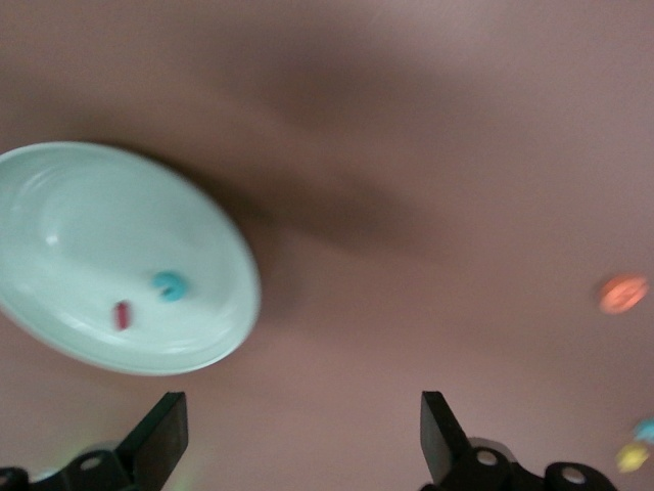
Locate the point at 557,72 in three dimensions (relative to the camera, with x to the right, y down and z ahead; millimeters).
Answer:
(123, -97, 213)

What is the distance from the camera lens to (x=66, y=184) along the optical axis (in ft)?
0.837

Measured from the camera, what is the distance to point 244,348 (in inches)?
13.64

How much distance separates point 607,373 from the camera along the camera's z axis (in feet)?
1.134

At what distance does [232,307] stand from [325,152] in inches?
5.46

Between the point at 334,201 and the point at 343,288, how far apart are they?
0.075 m

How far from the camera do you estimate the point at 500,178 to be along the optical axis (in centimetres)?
24.9

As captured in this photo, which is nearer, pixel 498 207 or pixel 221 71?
pixel 221 71

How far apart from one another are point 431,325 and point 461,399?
104 mm

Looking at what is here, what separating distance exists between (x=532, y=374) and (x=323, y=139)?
0.915 feet

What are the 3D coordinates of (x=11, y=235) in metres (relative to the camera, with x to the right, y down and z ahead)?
(-0.221, -0.010, 0.273)

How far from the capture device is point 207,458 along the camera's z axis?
0.457 meters

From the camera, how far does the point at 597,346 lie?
32.7cm

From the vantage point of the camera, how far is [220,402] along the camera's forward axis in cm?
39.3

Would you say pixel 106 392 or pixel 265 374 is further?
pixel 106 392

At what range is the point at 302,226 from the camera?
0.901ft

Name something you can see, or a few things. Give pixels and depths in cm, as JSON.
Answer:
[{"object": "green plate", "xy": [220, 246], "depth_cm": 27.6}]

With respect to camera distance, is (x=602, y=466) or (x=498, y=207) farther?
(x=602, y=466)
